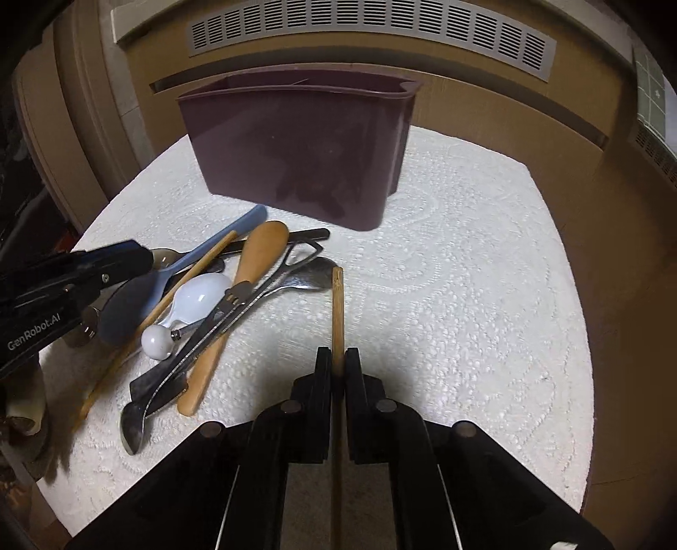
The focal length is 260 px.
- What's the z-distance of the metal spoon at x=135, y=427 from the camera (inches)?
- around 3.8 inches
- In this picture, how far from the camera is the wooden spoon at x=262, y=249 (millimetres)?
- around 167 millimetres
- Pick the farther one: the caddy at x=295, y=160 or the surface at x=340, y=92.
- the caddy at x=295, y=160
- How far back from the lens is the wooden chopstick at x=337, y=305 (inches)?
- around 6.0 inches
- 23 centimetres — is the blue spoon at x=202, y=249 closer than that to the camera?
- yes
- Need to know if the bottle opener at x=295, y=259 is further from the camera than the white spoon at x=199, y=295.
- yes
